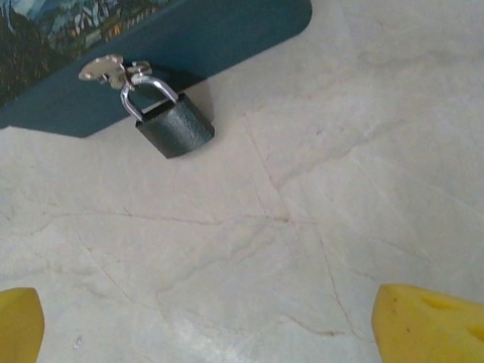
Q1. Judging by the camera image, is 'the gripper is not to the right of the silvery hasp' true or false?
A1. false

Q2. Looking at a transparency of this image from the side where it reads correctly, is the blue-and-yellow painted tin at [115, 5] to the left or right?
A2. left

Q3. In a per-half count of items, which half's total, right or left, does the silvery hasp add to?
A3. left

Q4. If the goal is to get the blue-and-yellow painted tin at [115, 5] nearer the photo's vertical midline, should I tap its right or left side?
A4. left

